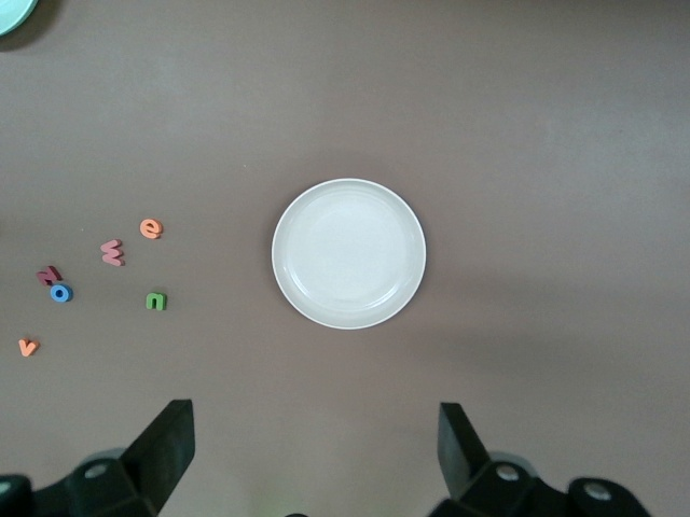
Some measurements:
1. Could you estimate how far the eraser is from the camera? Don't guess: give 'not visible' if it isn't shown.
not visible
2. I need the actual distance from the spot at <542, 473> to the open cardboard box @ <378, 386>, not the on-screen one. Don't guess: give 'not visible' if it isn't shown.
not visible
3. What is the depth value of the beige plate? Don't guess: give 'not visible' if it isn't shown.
about 55.6 cm
